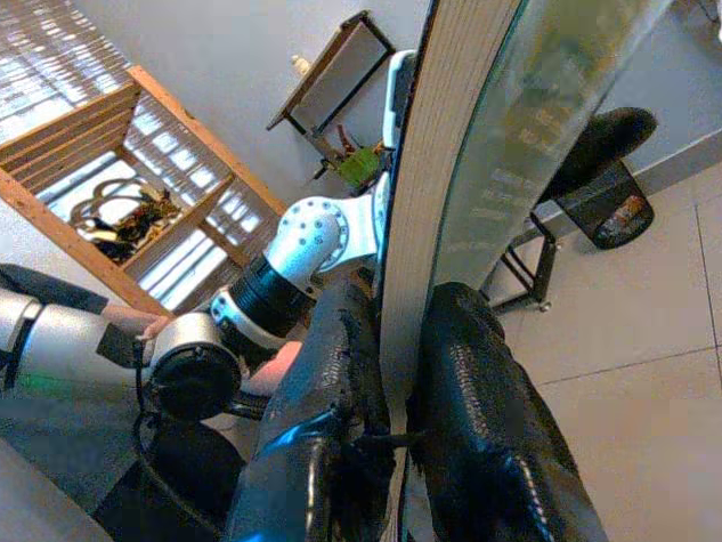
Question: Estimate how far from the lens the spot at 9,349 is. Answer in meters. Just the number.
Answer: 0.311

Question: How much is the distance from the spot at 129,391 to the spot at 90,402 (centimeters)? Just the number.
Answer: 3.2

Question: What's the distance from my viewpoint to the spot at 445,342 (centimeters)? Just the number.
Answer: 6.9

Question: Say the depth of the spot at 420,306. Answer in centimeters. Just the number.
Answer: 7.2

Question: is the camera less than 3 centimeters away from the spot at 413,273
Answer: No

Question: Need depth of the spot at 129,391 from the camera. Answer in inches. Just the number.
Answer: 13.6

